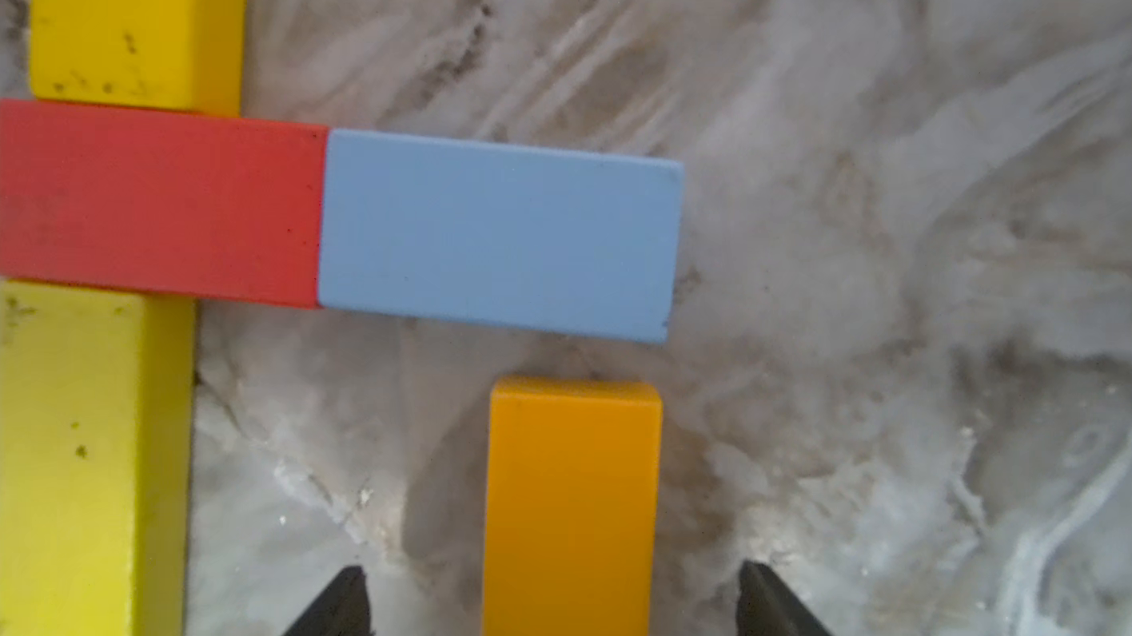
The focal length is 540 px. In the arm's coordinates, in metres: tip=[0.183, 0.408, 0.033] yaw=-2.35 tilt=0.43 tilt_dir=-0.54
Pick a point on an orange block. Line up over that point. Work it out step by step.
Orange block: at (570, 459)
Going straight down, the gripper lands at: (561, 594)
Gap right in the image ≈ 0.002 m
Gap up in the image ≈ 0.024 m
Image right, in the arm's axes = (cos(yaw), sin(yaw)) = (cos(-2.35), sin(-2.35)) = (-0.703, -0.711)
Image up, in the arm's axes = (-sin(yaw), cos(yaw)) = (0.711, -0.703)
Move = gap right × image right + gap up × image up = 0.002 × (-0.703, -0.711) + 0.024 × (0.711, -0.703) = (0.016, -0.018) m
New position = tip + move = (0.183, 0.408) + (0.016, -0.018) = (0.199, 0.390) m
Length of the move = √(0.016² + (-0.018)²) = 0.024 m
Lined up already (within 0.02 m)? 0.024 ≥ 0.02, so no
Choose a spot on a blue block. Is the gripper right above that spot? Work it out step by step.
Blue block: at (499, 235)
Going straight down, the gripper lands at: (561, 594)
Gap right in the image ≈ -0.011 m
Gap up in the image ≈ 0.059 m
Image right, in the arm's axes = (cos(yaw), sin(yaw)) = (cos(-2.35), sin(-2.35)) = (-0.703, -0.711)
Image up, in the arm's axes = (-sin(yaw), cos(yaw)) = (0.711, -0.703)
Move = gap right × image right + gap up × image up = -0.011 × (-0.703, -0.711) + 0.059 × (0.711, -0.703) = (0.050, -0.034) m
New position = tip + move = (0.183, 0.408) + (0.050, -0.034) = (0.233, 0.374) m
Length of the move = √(0.050² + (-0.034)²) = 0.060 m
Lined up (within 0.02 m)? 0.060 ≥ 0.02, so no
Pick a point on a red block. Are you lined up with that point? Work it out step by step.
Red block: at (157, 203)
Going straight down, the gripper lands at: (561, 594)
Gap right in the image ≈ -0.070 m
Gap up in the image ≈ 0.063 m
Image right, in the arm's axes = (cos(yaw), sin(yaw)) = (cos(-2.35), sin(-2.35)) = (-0.703, -0.711)
Image up, in the arm's axes = (-sin(yaw), cos(yaw)) = (0.711, -0.703)
Move = gap right × image right + gap up × image up = -0.070 × (-0.703, -0.711) + 0.063 × (0.711, -0.703) = (0.094, 0.005) m
New position = tip + move = (0.183, 0.408) + (0.094, 0.005) = (0.277, 0.413) m
Length of the move = √(0.094² + 0.005²) = 0.094 m
Lined up (within 0.02 m)? 0.094 ≥ 0.02, so no
